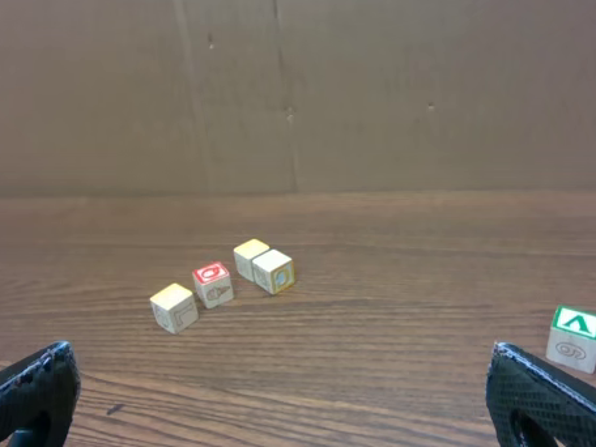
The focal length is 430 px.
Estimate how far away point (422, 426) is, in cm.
27.4
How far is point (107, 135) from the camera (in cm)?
70.2
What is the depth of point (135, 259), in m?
0.526
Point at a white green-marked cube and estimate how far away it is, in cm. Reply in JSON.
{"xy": [578, 327], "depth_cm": 28.8}
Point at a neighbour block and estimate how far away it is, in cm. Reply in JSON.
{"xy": [171, 302], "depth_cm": 38.2}
